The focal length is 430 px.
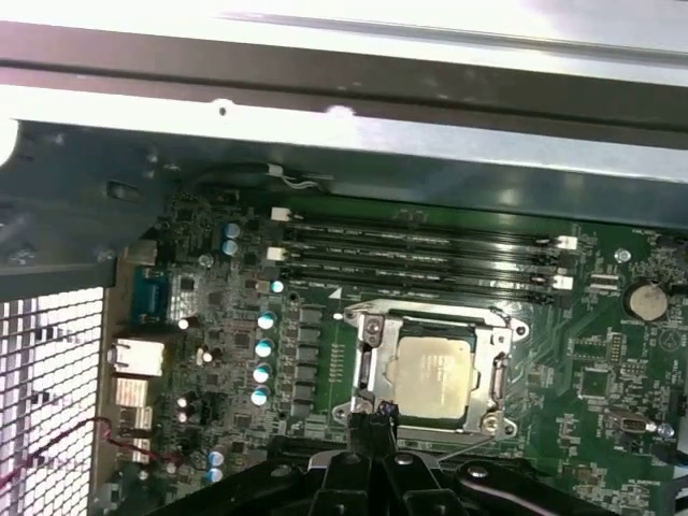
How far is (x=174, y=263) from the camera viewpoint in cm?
23.6

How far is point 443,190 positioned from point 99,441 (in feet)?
0.671

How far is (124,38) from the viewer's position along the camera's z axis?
0.082 m

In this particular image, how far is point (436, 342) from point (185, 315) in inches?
5.47

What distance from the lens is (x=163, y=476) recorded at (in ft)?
0.786

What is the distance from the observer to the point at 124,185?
0.499 feet

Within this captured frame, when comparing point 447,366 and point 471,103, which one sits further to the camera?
point 447,366

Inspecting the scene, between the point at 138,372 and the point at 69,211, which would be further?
the point at 138,372

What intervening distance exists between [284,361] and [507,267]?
0.134 metres

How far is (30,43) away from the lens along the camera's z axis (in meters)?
0.082

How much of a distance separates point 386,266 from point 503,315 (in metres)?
0.070

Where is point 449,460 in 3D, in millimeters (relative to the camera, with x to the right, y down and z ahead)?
(59, 109, 235)

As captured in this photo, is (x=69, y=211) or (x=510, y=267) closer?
(x=69, y=211)

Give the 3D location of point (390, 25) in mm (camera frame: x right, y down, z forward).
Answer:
(29, -143, 253)

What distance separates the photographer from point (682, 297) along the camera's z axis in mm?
236

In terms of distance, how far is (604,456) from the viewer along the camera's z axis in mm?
239

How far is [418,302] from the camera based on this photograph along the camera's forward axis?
0.235m
